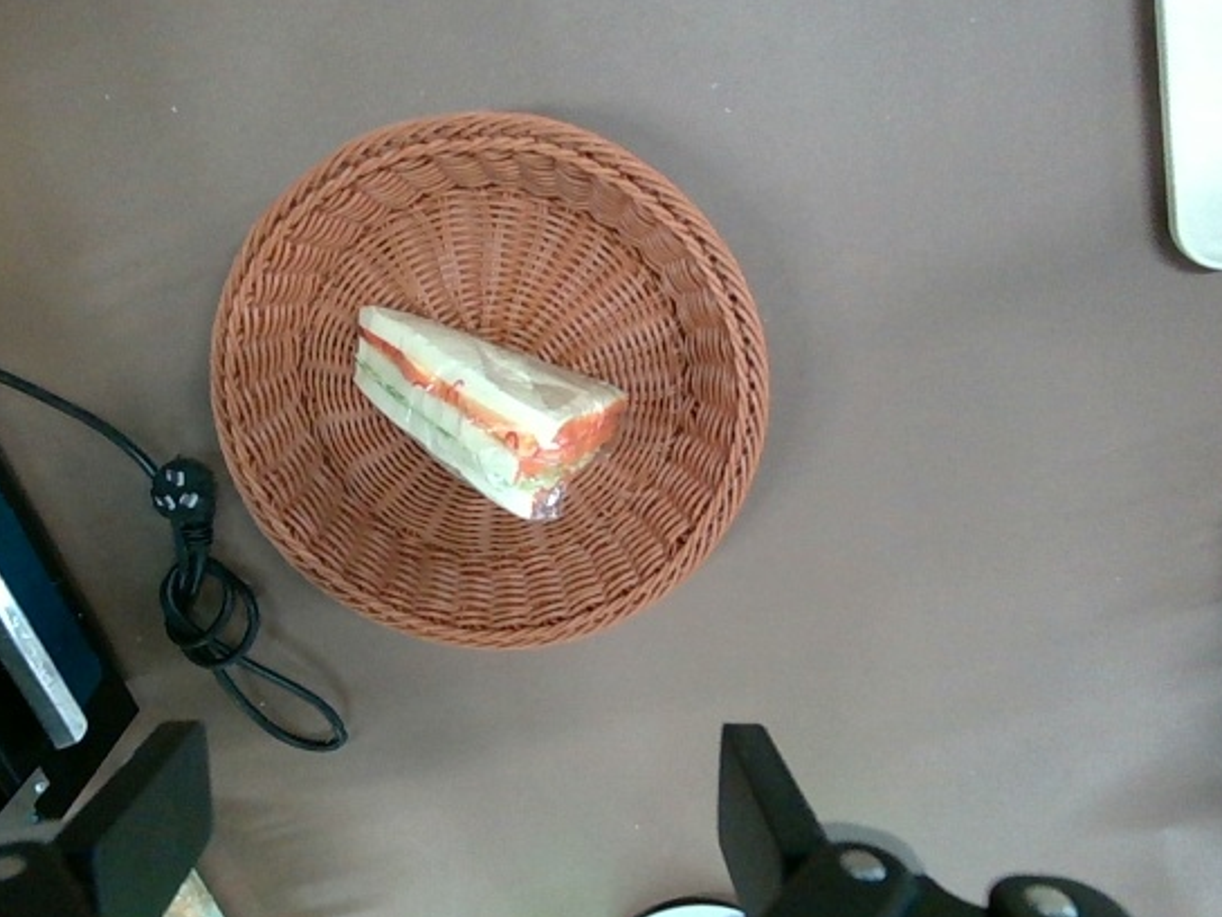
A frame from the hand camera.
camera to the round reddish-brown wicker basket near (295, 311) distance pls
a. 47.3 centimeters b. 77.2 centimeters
a. 47.3 centimeters
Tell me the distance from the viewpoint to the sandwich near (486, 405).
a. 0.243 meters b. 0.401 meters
b. 0.401 meters
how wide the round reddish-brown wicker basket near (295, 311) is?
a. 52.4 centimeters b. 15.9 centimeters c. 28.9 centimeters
c. 28.9 centimeters
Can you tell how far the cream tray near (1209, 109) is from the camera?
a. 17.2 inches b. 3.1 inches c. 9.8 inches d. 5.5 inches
a. 17.2 inches
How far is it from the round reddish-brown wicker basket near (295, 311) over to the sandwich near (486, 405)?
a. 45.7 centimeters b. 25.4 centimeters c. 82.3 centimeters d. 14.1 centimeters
d. 14.1 centimeters
